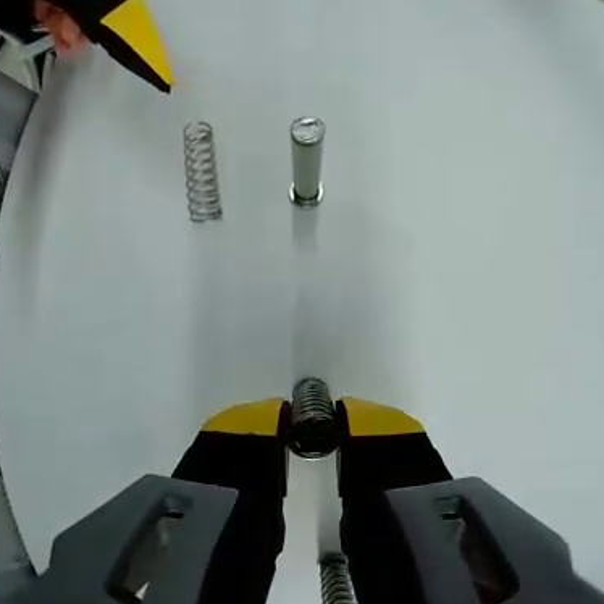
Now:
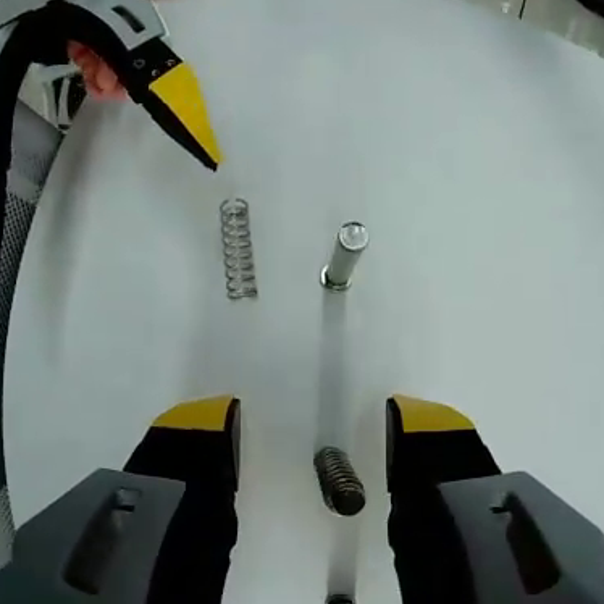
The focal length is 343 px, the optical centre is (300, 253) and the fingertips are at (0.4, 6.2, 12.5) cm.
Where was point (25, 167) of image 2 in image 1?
out of view
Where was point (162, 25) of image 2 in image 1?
out of view
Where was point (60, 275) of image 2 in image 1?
[33, 226]
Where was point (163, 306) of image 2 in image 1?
[135, 248]
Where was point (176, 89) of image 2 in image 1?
[128, 19]
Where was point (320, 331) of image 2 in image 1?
[291, 252]
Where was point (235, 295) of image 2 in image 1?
[198, 218]
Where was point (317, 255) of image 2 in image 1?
[284, 174]
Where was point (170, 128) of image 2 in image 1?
[124, 58]
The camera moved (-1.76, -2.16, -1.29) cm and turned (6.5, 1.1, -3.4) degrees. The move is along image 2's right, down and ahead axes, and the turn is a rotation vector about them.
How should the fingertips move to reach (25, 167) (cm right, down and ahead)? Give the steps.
Same point in image 1: out of view, so can't triangulate
Estimated depth: about 19.1 cm
Right of the camera: about -20.9 cm
Down from the camera: about -6.6 cm
Offset = (right, down, depth) - fingertips = (-20.9, -6.6, 19.1) - (0.4, 6.2, 12.5) = (-21.3, -12.8, 6.6) cm
Is that point where the fingertips would close? no
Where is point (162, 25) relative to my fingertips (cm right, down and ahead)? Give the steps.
Same point in image 1: out of view, so can't triangulate
Estimated depth: about 13.3 cm
Right of the camera: about -6.9 cm
Down from the camera: about -11.4 cm
Offset = (right, down, depth) - fingertips = (-6.9, -11.4, 13.3) - (0.4, 6.2, 12.5) = (-7.3, -17.6, 0.8) cm
Is that point where the fingertips would close? no
